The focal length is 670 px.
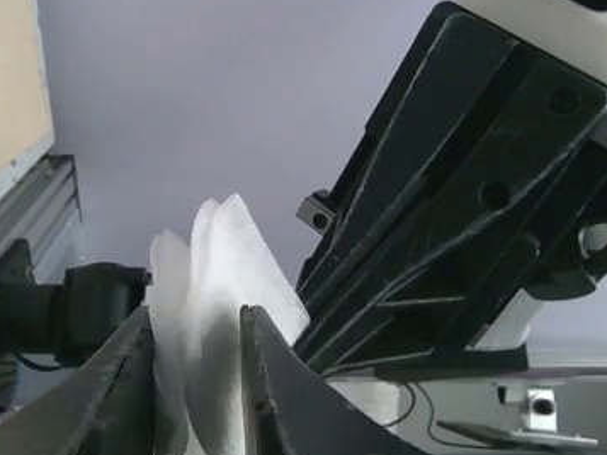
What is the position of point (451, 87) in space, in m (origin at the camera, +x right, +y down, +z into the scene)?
(0.043, -0.042, 0.200)

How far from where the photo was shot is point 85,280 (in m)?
0.550

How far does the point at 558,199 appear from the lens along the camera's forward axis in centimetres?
22.1

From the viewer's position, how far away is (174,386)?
13.0 cm

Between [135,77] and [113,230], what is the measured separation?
0.209 m

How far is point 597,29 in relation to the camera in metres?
0.202

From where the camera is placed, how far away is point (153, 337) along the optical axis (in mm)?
130

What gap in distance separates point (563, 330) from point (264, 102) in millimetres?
521

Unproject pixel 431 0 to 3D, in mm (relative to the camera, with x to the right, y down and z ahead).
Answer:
(143, -257, 754)

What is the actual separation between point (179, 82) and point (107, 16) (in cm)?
11.2

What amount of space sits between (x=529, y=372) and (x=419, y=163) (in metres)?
0.825

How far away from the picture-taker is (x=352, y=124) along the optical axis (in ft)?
2.669

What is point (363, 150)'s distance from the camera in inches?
9.81

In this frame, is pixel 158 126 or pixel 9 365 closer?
pixel 9 365

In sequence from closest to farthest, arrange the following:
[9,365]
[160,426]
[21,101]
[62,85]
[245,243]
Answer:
[160,426]
[245,243]
[9,365]
[21,101]
[62,85]

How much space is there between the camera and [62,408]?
85 millimetres

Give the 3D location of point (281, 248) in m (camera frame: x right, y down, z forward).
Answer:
(-0.031, 0.027, 0.882)

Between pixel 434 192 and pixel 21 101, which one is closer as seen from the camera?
pixel 434 192

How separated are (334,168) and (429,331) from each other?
0.620 meters

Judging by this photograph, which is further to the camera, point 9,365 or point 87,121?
point 87,121

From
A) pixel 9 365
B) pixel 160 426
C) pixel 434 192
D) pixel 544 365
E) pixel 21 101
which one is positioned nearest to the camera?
pixel 160 426

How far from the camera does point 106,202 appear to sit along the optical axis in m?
0.842
